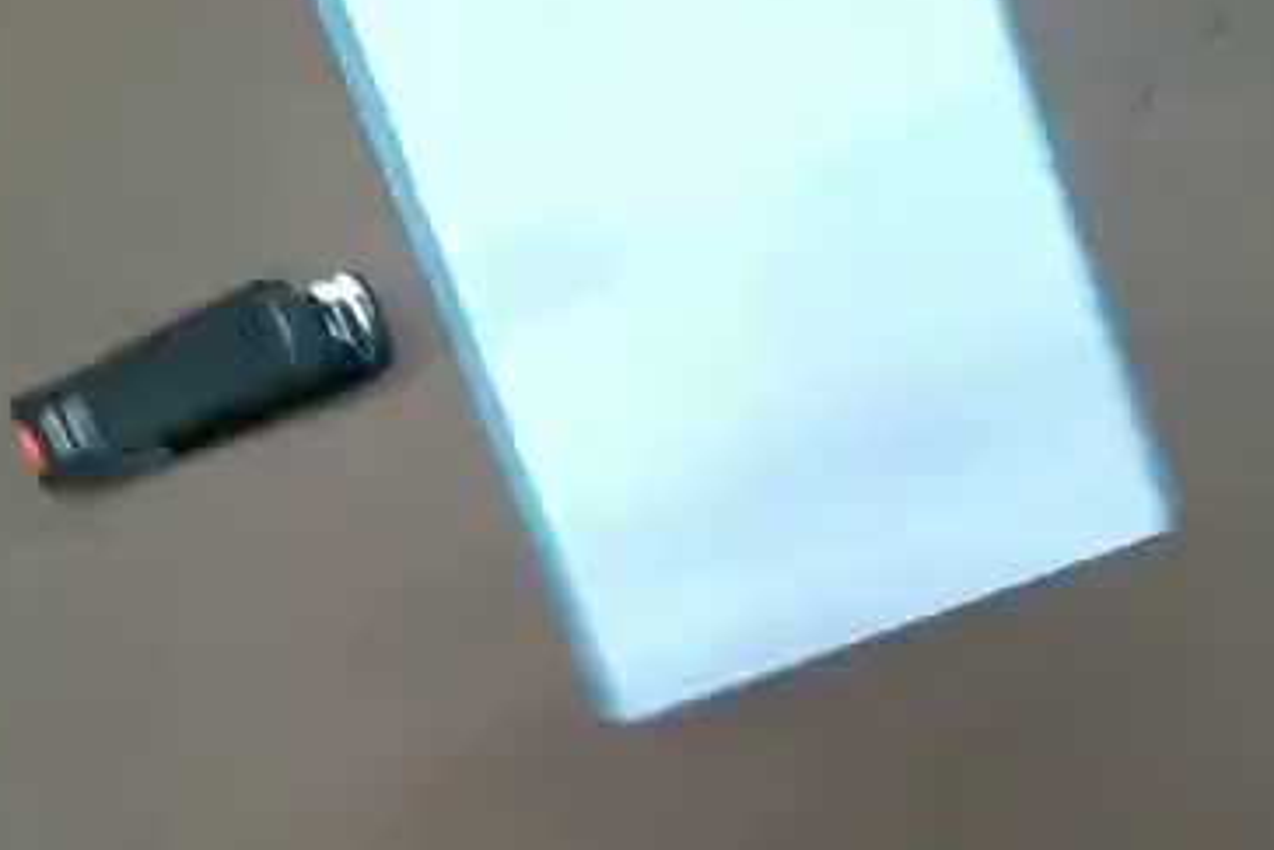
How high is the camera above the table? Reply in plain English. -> The camera is 496 millimetres above the table.
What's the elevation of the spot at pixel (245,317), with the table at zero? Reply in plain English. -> Relative to the table, the height of the spot at pixel (245,317) is 81 millimetres.
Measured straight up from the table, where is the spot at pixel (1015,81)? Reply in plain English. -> The spot at pixel (1015,81) is 0 millimetres above the table.
